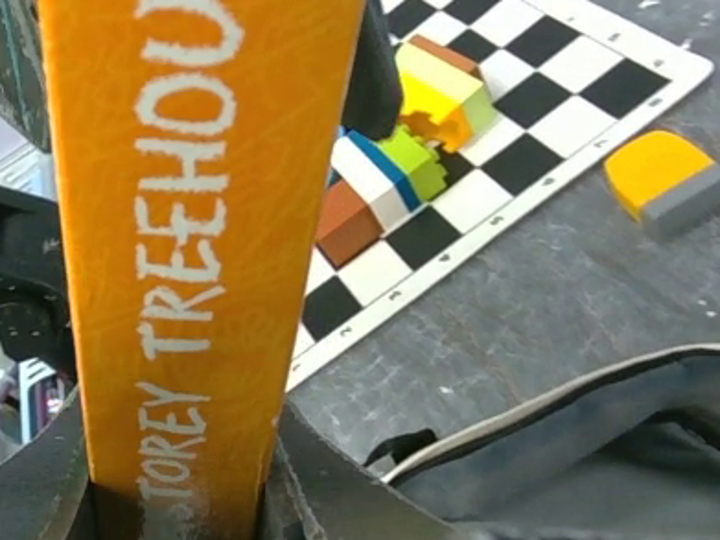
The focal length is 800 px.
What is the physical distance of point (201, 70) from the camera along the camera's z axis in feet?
0.198

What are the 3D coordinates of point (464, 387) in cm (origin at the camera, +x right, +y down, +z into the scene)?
(5.4, 6.4, 45.4)

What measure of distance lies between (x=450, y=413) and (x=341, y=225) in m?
0.138

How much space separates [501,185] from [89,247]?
464 millimetres

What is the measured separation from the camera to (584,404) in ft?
1.089

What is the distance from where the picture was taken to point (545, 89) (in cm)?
54.9

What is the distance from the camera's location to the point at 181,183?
0.221 ft

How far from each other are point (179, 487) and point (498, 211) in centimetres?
43.0

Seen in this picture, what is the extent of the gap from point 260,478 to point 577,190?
0.432 metres

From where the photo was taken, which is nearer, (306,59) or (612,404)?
(306,59)

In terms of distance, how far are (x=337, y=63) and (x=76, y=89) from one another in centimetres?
2.0

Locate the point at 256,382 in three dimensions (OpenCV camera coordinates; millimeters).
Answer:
(-11, 12, 86)

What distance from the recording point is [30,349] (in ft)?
1.556

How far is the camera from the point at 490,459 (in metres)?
0.340

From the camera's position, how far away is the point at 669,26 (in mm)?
541

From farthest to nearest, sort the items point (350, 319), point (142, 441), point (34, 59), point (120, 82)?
point (350, 319)
point (34, 59)
point (142, 441)
point (120, 82)

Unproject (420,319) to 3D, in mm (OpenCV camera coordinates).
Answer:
(33, 30, 488)

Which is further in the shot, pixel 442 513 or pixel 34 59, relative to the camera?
pixel 442 513

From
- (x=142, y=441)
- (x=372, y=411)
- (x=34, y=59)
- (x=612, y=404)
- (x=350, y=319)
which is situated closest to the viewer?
(x=142, y=441)

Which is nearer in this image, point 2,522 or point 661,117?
point 2,522

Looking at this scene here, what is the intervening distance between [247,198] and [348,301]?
444mm

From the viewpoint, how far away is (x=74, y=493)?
3.27 inches

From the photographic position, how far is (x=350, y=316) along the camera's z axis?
0.505 metres
